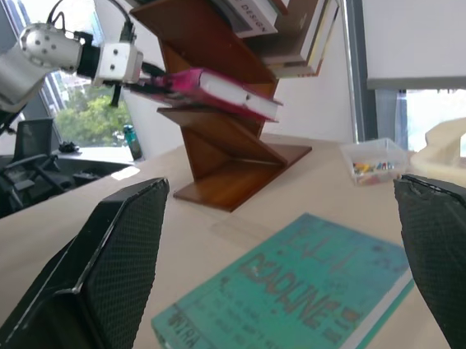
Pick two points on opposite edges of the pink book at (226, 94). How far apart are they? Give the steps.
Actual span: about 18.3 cm
Edge pixels: (170, 75), (277, 111)
Span in the image = sqrt((277 - 170)^2 + (111 - 75)^2) = 113 px
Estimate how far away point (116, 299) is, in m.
0.066
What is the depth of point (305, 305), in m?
0.302
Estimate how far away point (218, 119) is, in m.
0.544
